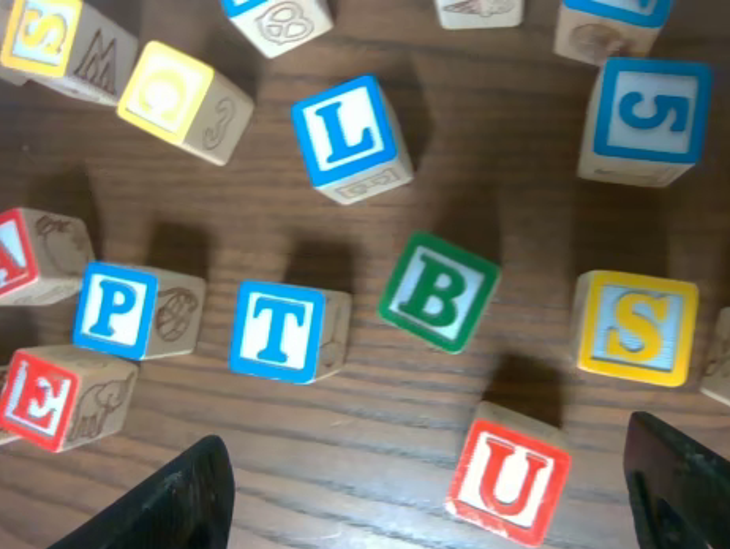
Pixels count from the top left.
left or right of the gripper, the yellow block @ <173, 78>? Left.
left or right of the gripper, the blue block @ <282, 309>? Left.
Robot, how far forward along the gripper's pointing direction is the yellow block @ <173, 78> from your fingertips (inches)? 4.7 inches.
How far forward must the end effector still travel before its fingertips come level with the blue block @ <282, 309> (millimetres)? 76 millimetres.
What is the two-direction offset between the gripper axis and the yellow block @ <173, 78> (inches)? Left by 3.3 inches and up by 2.4 inches.
